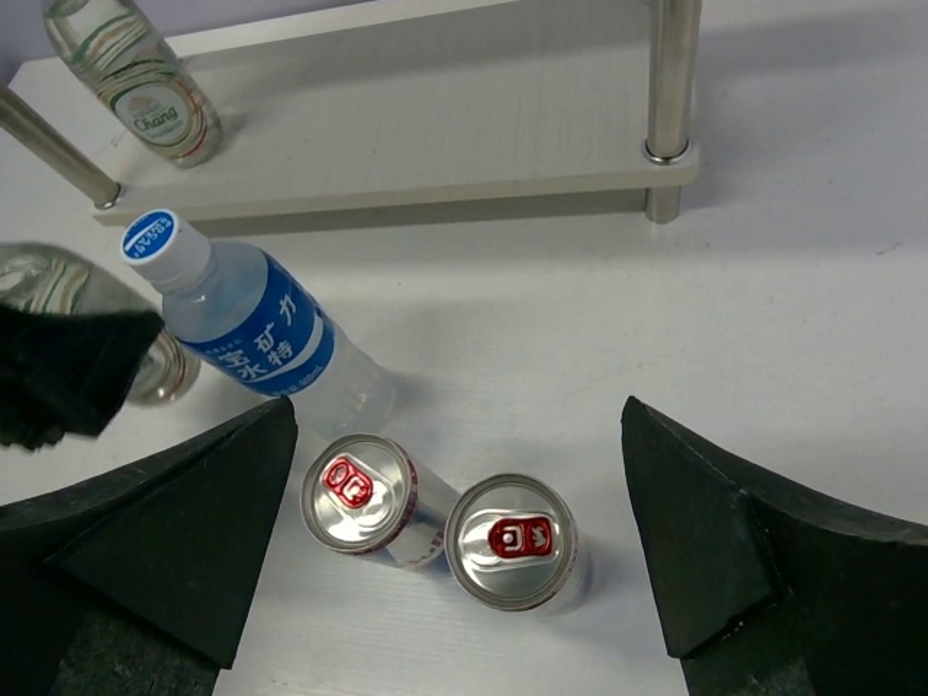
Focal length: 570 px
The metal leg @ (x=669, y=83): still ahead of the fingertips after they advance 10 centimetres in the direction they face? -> yes
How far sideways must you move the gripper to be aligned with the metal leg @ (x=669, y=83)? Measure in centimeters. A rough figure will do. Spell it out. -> eleven centimetres to the right
